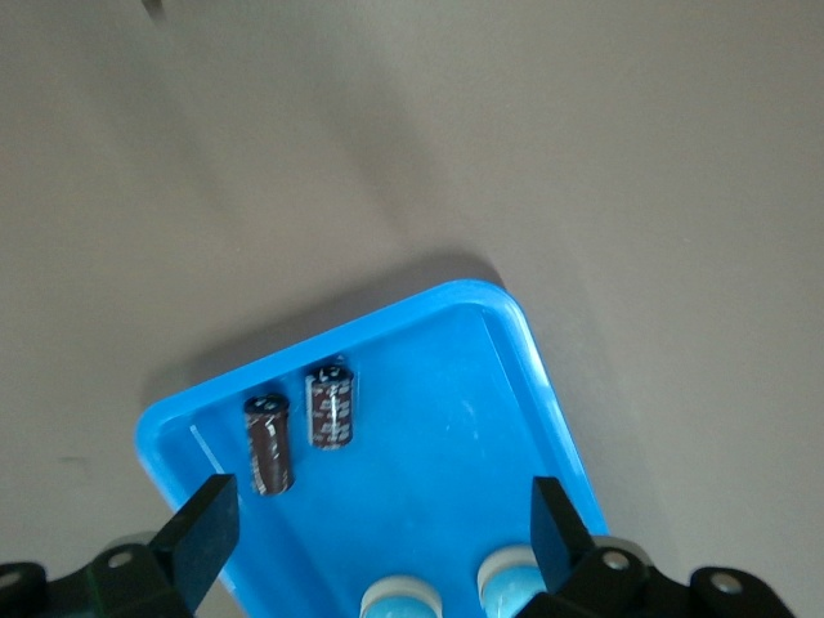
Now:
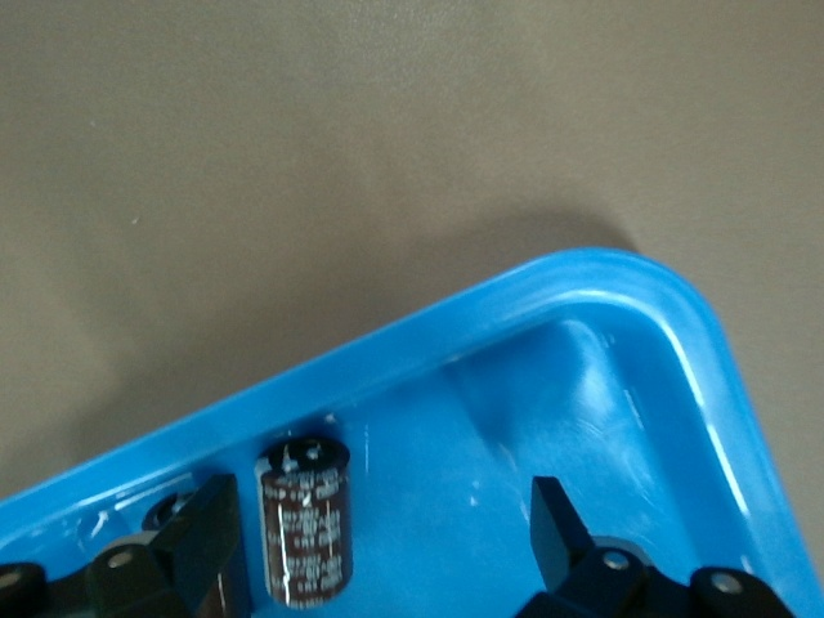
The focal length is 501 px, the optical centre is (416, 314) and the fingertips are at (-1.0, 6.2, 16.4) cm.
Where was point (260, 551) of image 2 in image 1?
[307, 423]
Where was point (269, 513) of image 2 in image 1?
[315, 400]
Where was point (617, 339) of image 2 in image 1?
[486, 318]
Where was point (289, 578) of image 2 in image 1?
[323, 434]
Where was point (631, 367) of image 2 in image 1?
[494, 332]
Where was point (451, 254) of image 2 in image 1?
[405, 275]
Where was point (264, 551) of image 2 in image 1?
[310, 422]
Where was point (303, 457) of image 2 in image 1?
[329, 375]
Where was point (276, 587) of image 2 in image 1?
[316, 439]
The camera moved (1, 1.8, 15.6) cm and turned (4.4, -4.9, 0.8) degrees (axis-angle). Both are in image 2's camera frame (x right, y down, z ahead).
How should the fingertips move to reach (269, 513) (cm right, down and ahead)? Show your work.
Same point in image 1: (315, 400)
Lens distortion: small
Corrected for the turn = (315, 400) rotated by (-4.4, 4.9, -0.8) degrees = (359, 440)
Parallax in x = 359 - 269 = 90 px
Pixels from centre = 359 - 416 = -57 px
Depth = (focal length · move right - pixels from centre · move ahead) / parallax = (501 · 1 - (-57) · 15.6) / 90 = (501 - (-889.2)) / 90 = 1390.2 / 90 = 15.4 cm
Right of the camera = (x - centre x) · depth / focal length = (269 - 416) · 15.4 / 501 = -4.5 cm
Down from the camera = (y - centre y) · depth / focal length = (513 - 314) · 15.4 / 501 = 6.1 cm
From the fingertips = (right, down, depth) - fingertips = (-4.5, 6.1, 15.4) - (-1.0, 6.2, 16.4) = (-3.5, -0.1, -1.0) cm
Between the fingers? maybe
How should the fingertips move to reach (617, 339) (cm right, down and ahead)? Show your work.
Same point in image 1: (486, 318)
Lens distortion: small
Corrected for the turn = (486, 318) rotated by (-4.4, 4.9, -0.8) degrees = (531, 356)
Parallax in x = 531 - 617 = -86 px
Pixels from centre = 531 - 416 = 115 px
Depth = (focal length · move right - pixels from centre · move ahead) / parallax = (501 · 1 - 115 · 15.6) / (-86) = (501 - 1794) / (-86) = -1293 / (-86) = 15.0 cm
Right of the camera = (x - centre x) · depth / focal length = (617 - 416) · 15.0 / 501 = 6.0 cm
Down from the camera = (y - centre y) · depth / focal length = (339 - 314) · 15.0 / 501 = 0.7 cm
From the fingertips = (right, down, depth) - fingertips = (6.0, 0.7, 15.0) - (-1.0, 6.2, 16.4) = (7.0, -5.5, -1.4) cm
Between the fingers? no
